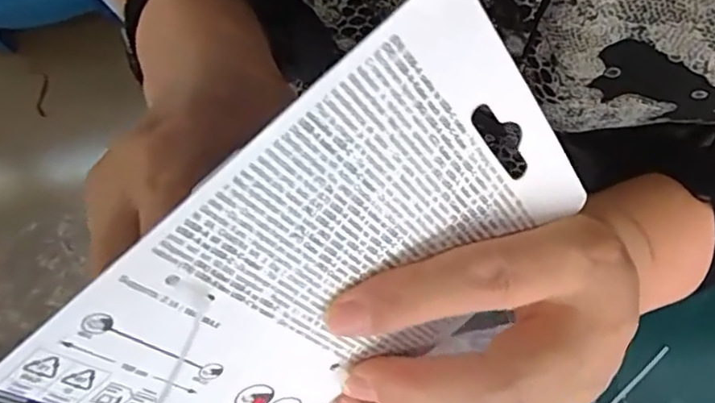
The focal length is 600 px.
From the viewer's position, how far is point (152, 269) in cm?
14.6

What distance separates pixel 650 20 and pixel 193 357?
18.3 centimetres

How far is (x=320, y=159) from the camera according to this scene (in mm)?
144

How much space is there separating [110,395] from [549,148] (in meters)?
0.138

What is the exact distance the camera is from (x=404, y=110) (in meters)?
0.143

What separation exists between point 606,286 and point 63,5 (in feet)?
4.100

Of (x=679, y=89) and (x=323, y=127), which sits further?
(x=679, y=89)

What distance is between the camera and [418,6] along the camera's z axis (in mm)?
130

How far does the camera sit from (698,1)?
0.612 feet

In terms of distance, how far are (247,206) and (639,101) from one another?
0.555ft

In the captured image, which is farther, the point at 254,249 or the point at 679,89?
the point at 679,89

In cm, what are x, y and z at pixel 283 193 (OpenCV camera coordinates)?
(-1.7, -0.2, 14.5)

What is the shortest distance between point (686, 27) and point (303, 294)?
0.155 meters

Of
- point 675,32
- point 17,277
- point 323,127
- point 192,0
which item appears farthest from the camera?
point 17,277

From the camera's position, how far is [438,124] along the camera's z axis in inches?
5.87

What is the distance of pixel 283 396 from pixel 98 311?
6.6 centimetres

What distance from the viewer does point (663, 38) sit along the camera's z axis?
201 millimetres

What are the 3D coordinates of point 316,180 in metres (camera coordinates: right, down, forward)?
(-0.009, -0.005, 0.146)

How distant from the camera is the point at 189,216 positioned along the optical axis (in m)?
0.141

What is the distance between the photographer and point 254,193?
0.143 m

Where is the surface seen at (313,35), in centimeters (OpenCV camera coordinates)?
(-2.0, -8.0, 29.5)

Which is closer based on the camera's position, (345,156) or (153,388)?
(345,156)

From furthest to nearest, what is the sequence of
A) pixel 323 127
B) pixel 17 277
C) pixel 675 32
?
pixel 17 277 > pixel 675 32 > pixel 323 127
